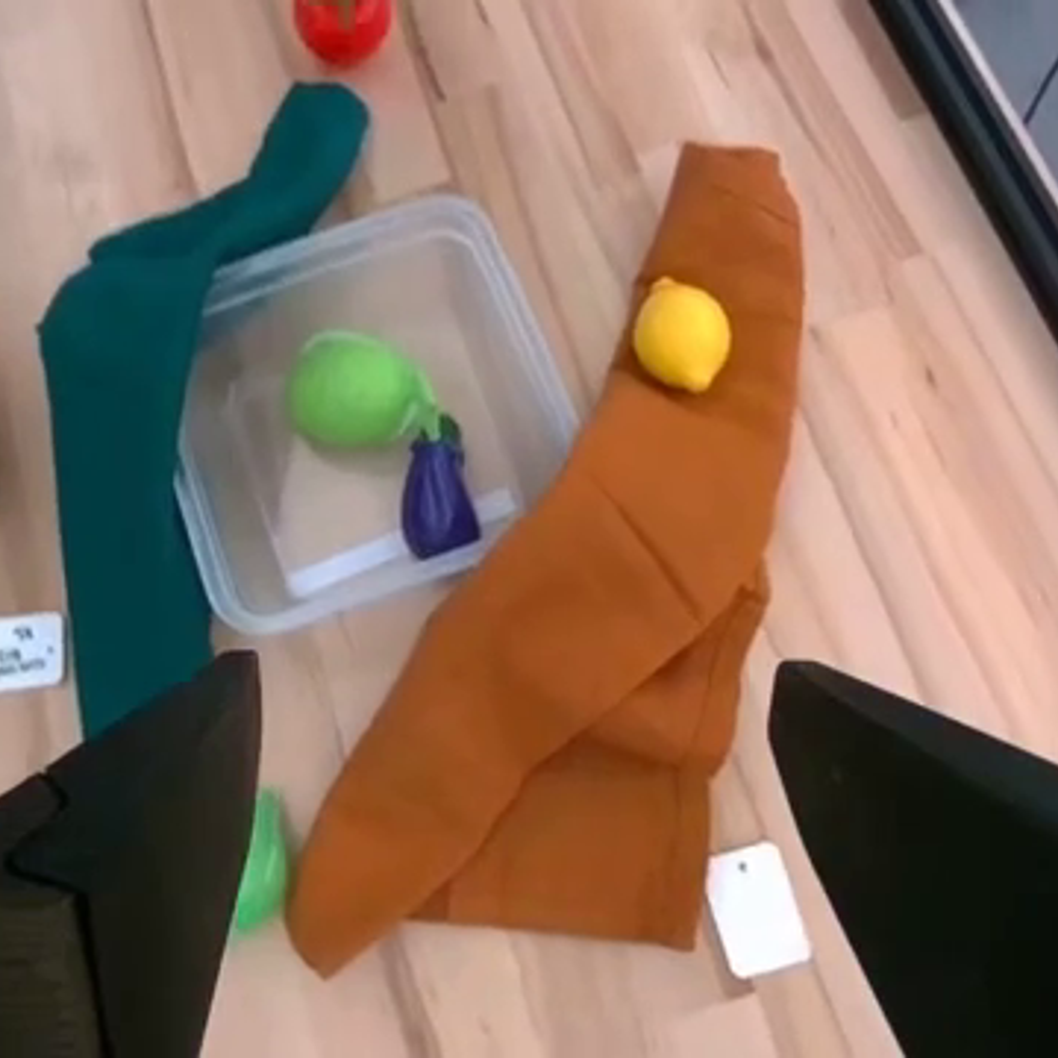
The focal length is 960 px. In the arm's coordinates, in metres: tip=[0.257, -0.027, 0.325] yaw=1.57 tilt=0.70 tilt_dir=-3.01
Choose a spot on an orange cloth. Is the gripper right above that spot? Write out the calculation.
Orange cloth: pixel (515, 812)
Where the gripper would land: (519, 824)
Error right in the image ≈ -0.001 m
Error up in the image ≈ 0.005 m
Image right, in the arm's axes = (cos(yaw), sin(yaw)) = (cos(1.57), sin(1.57)) = (0.001, 1.000)
Image up, in the arm's axes = (-sin(yaw), cos(yaw)) = (-1.000, 0.001)
Move = error right · image right + error up · image up = -0.001 · (0.001, 1.000) + 0.005 · (-1.000, 0.001) = (-0.005, -0.001) m
Goal = tip + move = (0.257, -0.027) + (-0.005, -0.001) = (0.252, -0.028) m
Distance to move = √((-0.005)² + (-0.001)²) = 0.005 m
Lined up (within 0.02 m)? 0.005 < 0.02, so yes
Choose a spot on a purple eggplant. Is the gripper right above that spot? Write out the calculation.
Purple eggplant: pixel (436, 501)
Where the gripper would land: (519, 824)
Error right in the image ≈ -0.034 m
Error up in the image ≈ 0.140 m
Image right, in the arm's axes = (cos(yaw), sin(yaw)) = (cos(1.57), sin(1.57)) = (0.001, 1.000)
Image up, in the arm's axes = (-sin(yaw), cos(yaw)) = (-1.000, 0.001)
Move = error right · image right + error up · image up = -0.034 · (0.001, 1.000) + 0.140 · (-1.000, 0.001) = (-0.140, -0.034) m
Goal = tip + move = (0.257, -0.027) + (-0.140, -0.034) = (0.117, -0.061) m
Distance to move = √((-0.140)² + (-0.034)²) = 0.144 m
Lined up (within 0.02 m)? 0.144 ≥ 0.02, so no
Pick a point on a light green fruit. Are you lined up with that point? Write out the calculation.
Light green fruit: pixel (362, 407)
Where the gripper would land: (519, 824)
Error right in the image ≈ -0.066 m
Error up in the image ≈ 0.182 m
Image right, in the arm's axes = (cos(yaw), sin(yaw)) = (cos(1.57), sin(1.57)) = (0.001, 1.000)
Image up, in the arm's axes = (-sin(yaw), cos(yaw)) = (-1.000, 0.001)
Move = error right · image right + error up · image up = -0.066 · (0.001, 1.000) + 0.182 · (-1.000, 0.001) = (-0.182, -0.066) m
Goal = tip + move = (0.257, -0.027) + (-0.182, -0.066) = (0.075, -0.093) m
Distance to move = √((-0.182)² + (-0.066)²) = 0.194 m
Lined up (within 0.02 m)? 0.194 ≥ 0.02, so no
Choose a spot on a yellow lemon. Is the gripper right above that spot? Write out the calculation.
Yellow lemon: pixel (683, 336)
Where the gripper would land: (519, 824)
Error right in the image ≈ 0.082 m
Error up in the image ≈ 0.217 m
Image right, in the arm's axes = (cos(yaw), sin(yaw)) = (cos(1.57), sin(1.57)) = (0.001, 1.000)
Image up, in the arm's axes = (-sin(yaw), cos(yaw)) = (-1.000, 0.001)
Move = error right · image right + error up · image up = 0.082 · (0.001, 1.000) + 0.217 · (-1.000, 0.001) = (-0.217, 0.082) m
Goal = tip + move = (0.257, -0.027) + (-0.217, 0.082) = (0.040, 0.055) m
Distance to move = √((-0.217)² + 0.082²) = 0.232 m
Lined up (within 0.02 m)? 0.232 ≥ 0.02, so no
